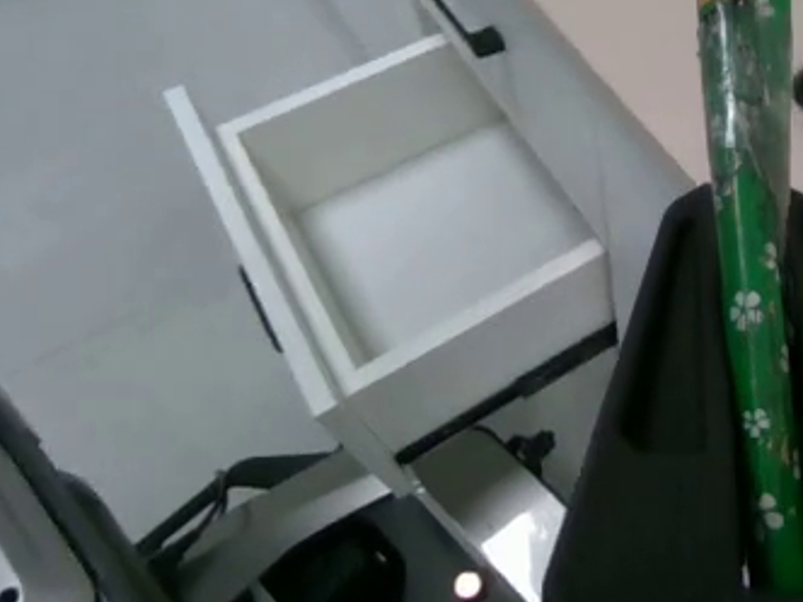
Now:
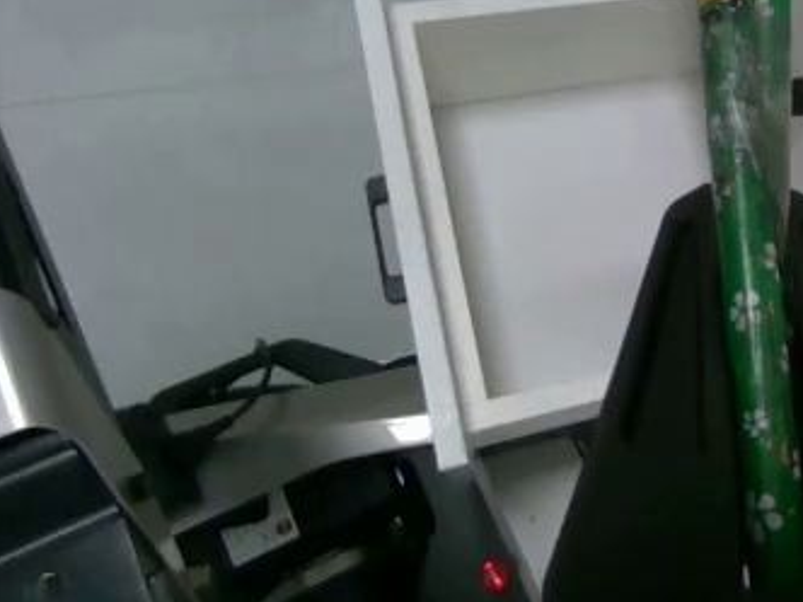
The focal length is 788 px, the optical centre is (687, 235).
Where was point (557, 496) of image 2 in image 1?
[509, 505]
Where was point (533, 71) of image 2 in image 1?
[360, 152]
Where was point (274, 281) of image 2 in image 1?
[240, 448]
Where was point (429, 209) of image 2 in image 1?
[275, 253]
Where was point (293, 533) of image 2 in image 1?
out of view
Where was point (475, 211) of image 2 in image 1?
[349, 277]
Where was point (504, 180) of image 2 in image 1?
[367, 246]
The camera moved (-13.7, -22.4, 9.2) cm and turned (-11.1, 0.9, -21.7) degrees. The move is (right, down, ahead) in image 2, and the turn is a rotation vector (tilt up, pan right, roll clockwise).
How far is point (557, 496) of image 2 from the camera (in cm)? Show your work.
In image 1: (509, 505)
Lens distortion: small
Corrected for the turn = (509, 505) rotated by (11.1, -0.9, 21.7) degrees = (446, 264)
Disparity in y = 264 − 496 = -232 px
Pixels from centre = 264 − 235 = 29 px
Depth = (focal length × move down − pixels from centre × move ahead) ÷ disparity = (788 × (-22.4) − 29 × 9.2) ÷ (-232) = (-17651.2 − 266.8) ÷ (-232) = -17918 ÷ (-232) = 77.2 cm
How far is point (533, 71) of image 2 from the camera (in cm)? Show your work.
In image 1: (360, 152)
Lens distortion: small
Corrected for the turn = (360, 152) rotated by (11.1, -0.9, 21.7) degrees = (414, -132)
Disparity in y = -132 − 71 = -203 px
Pixels from centre = -132 − 235 = -367 px
Depth = (focal length × move down − pixels from centre × move ahead) ÷ disparity = (788 × (-22.4) − (-367) × 9.2) ÷ (-203) = (-17651.2 − (-3376.4)) ÷ (-203) = -14274.8 ÷ (-203) = 70.3 cm
